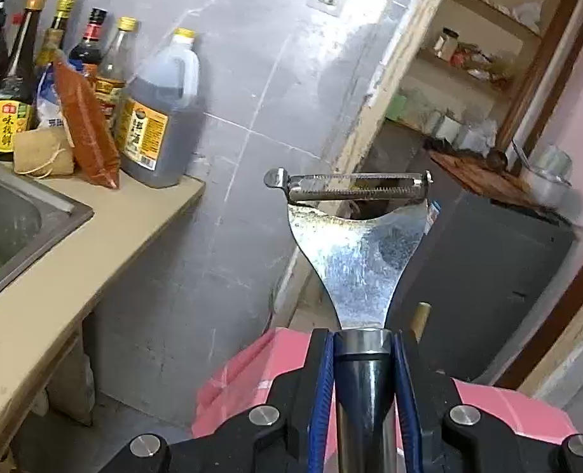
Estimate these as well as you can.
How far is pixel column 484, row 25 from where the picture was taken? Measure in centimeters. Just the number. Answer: 162.2
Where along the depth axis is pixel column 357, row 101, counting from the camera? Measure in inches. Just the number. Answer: 24.2
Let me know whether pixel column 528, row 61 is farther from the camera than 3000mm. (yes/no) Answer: No.
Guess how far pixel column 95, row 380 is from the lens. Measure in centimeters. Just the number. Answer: 98.7
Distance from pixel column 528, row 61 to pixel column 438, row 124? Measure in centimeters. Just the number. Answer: 60.7
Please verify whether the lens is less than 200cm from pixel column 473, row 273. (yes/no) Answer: Yes.
